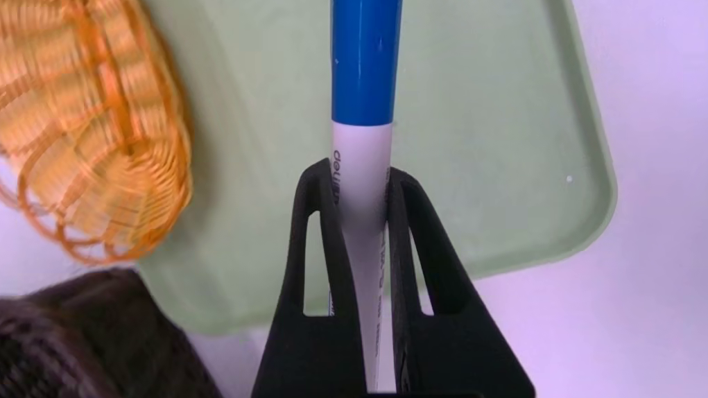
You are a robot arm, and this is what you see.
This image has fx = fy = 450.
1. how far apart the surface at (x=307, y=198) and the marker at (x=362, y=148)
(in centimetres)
2.0 centimetres
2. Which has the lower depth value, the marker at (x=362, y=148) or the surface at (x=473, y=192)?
the marker at (x=362, y=148)
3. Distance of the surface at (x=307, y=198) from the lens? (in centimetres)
11.7 centimetres
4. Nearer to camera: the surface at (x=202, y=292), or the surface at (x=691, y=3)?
the surface at (x=691, y=3)
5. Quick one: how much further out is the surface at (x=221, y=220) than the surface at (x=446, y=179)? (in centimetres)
3.5 centimetres
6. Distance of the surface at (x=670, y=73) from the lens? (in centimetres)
19.7 centimetres
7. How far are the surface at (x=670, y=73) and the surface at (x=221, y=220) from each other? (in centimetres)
23.4 centimetres
